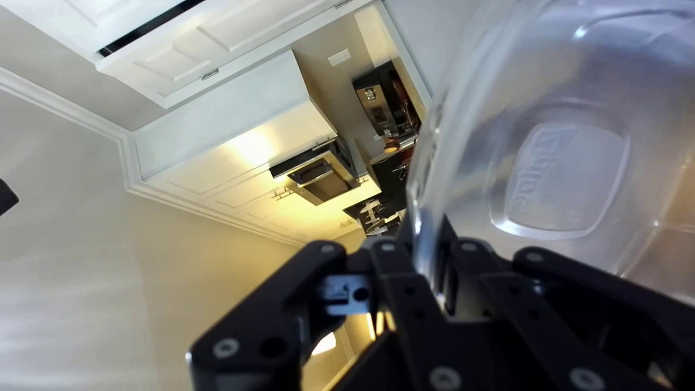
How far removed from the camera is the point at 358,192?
2882 mm

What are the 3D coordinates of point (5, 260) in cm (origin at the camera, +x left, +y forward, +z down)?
(114.0, 131.9, 21.3)

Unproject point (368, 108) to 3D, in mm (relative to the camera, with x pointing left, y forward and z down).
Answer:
(-110, 2388, -526)

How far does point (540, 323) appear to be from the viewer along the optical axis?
0.087m

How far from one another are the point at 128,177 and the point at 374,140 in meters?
1.586

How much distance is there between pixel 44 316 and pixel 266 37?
1378 millimetres

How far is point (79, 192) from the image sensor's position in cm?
168.0

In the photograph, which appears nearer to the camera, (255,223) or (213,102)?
(213,102)

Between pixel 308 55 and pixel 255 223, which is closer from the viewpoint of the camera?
pixel 308 55

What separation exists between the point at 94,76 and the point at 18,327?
40.32 inches

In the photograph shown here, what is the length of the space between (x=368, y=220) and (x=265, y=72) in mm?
1533

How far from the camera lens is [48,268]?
4.742 feet

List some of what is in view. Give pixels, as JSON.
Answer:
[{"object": "transparent bowl", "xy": [564, 179]}]

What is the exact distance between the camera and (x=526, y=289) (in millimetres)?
99

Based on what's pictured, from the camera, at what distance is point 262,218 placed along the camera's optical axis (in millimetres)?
2801

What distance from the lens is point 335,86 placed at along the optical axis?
2225 millimetres

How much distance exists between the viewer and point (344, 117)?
251.2 centimetres

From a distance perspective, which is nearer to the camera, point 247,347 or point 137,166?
point 247,347
